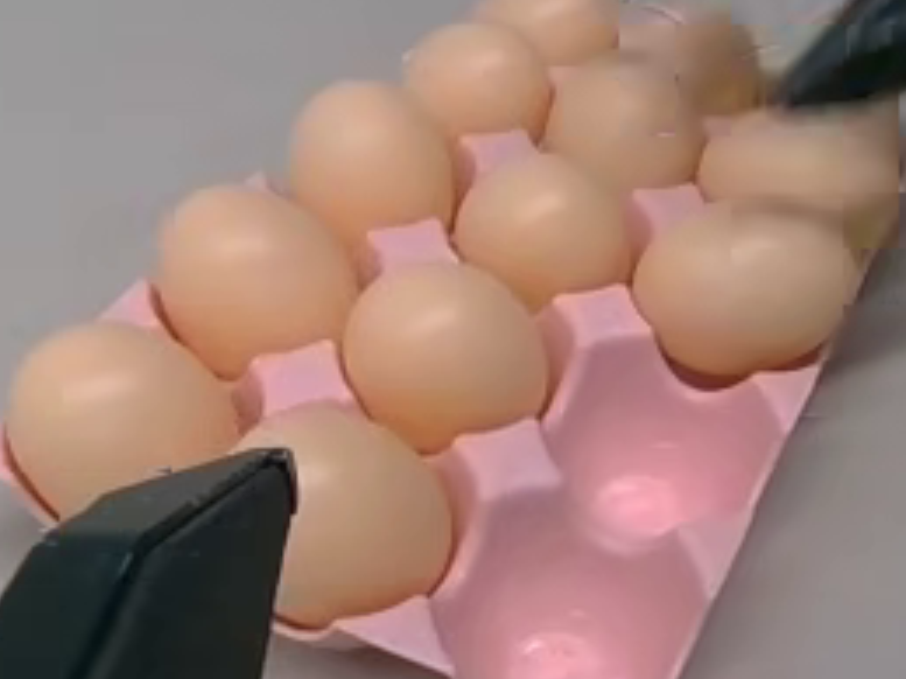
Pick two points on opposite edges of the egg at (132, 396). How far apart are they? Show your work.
Physical size ≈ 3.7 cm
Endpoints: (7, 446), (206, 368)
Size in the image = sqrt((206 - 7)^2 + (446 - 368)^2) = 214 px
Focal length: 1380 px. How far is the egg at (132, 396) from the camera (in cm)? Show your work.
Distance from the camera = focal length * physical size / size in the image = 1380 * 3.7 / 214 = 23.9 cm
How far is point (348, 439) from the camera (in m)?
0.239
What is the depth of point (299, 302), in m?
0.275
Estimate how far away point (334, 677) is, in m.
0.252
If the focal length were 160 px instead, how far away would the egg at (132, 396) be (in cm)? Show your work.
Distance from the camera = focal length * physical size / size in the image = 160 * 3.7 / 214 = 2.8 cm
